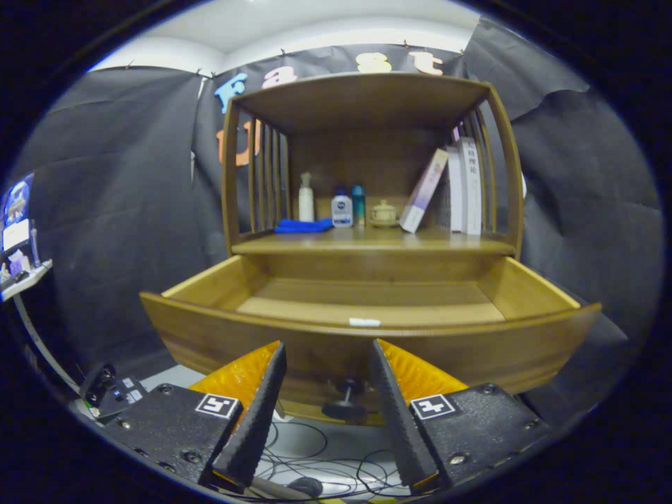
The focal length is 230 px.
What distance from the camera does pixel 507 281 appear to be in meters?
0.295

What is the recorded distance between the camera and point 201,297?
294 millimetres

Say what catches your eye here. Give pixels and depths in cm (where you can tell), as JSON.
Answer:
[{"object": "white bottle", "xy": [306, 199], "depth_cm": 65.4}, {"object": "wooden drawer", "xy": [369, 343]}, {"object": "small pot", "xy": [383, 213], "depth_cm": 59.5}]

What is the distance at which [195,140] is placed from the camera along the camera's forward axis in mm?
942

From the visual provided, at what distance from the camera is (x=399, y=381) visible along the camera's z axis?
0.088m

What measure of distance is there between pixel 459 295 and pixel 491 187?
0.268m

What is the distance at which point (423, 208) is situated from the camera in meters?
0.479

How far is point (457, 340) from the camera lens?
12.6 cm

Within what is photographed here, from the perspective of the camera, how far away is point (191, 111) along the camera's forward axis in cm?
83.1

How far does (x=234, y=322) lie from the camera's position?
0.164 meters

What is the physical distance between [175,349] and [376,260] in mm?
407

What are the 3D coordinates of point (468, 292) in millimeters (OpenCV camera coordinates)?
(270, 94, 394)

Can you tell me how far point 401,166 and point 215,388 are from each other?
0.710m

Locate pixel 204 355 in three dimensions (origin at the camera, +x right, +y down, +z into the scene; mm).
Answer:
(-151, 135, 198)

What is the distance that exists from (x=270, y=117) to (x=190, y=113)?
3.029 feet

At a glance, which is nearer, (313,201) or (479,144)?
(479,144)

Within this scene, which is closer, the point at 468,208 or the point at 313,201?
the point at 468,208

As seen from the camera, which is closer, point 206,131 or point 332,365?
point 332,365
